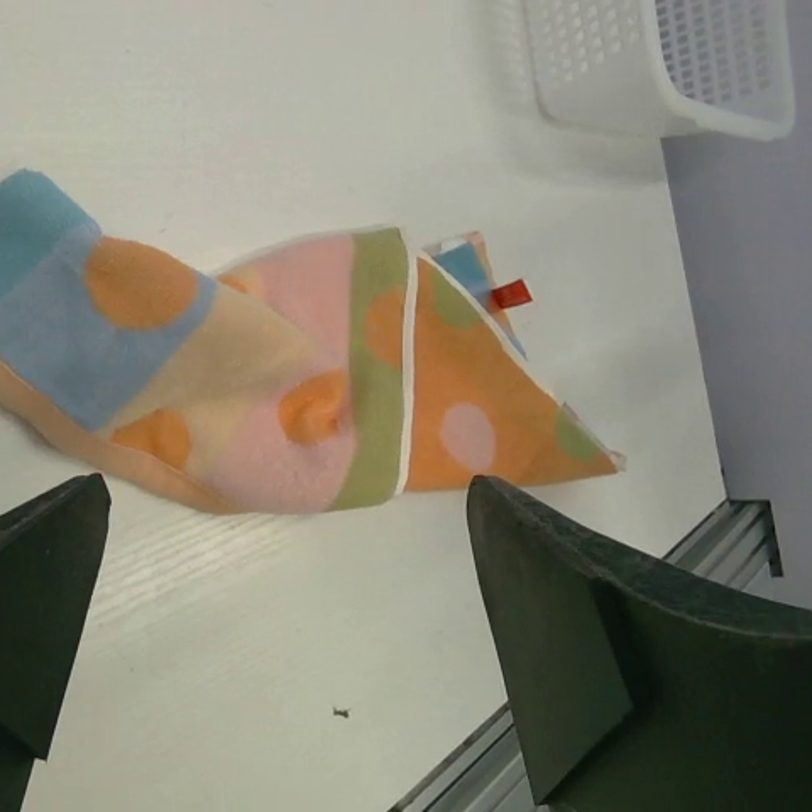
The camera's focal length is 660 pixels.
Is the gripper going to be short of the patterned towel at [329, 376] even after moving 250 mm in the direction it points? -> no
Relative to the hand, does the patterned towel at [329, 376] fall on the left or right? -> For the patterned towel at [329, 376], it's right.
